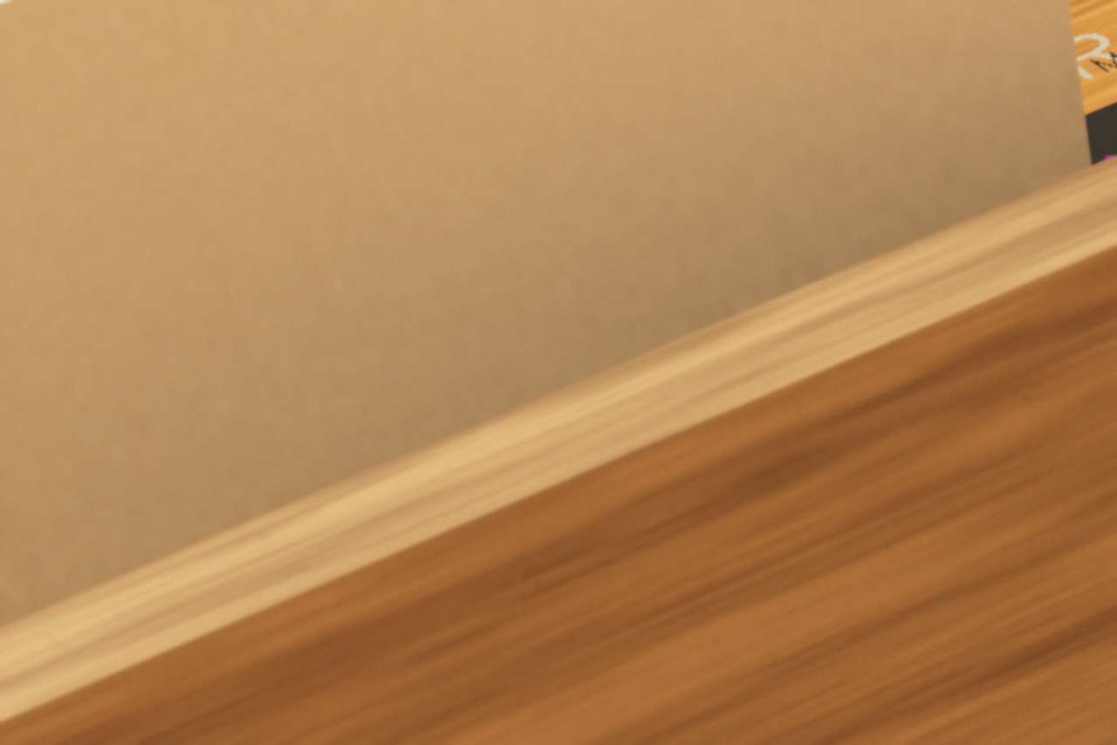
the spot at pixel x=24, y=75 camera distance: 58.3 centimetres
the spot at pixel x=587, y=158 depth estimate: 59.5 centimetres
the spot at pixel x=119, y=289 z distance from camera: 60.3 centimetres
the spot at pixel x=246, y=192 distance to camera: 59.5 centimetres
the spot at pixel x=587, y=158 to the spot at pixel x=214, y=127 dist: 5.6 centimetres
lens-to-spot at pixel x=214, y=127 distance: 58.9 centimetres
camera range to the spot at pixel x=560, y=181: 59.7 centimetres
